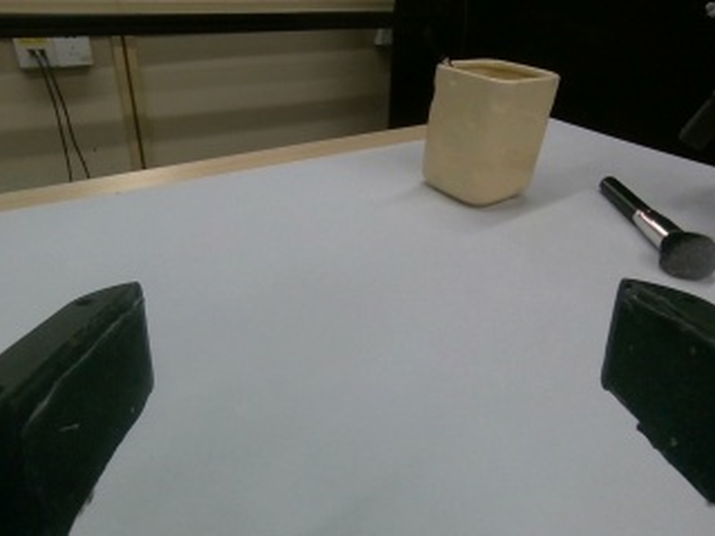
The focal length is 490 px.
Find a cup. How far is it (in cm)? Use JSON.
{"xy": [490, 128], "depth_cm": 38.6}
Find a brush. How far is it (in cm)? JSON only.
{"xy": [662, 228], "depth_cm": 37.5}
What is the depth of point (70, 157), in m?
1.371
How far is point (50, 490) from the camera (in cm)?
6.1
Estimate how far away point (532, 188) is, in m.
0.474
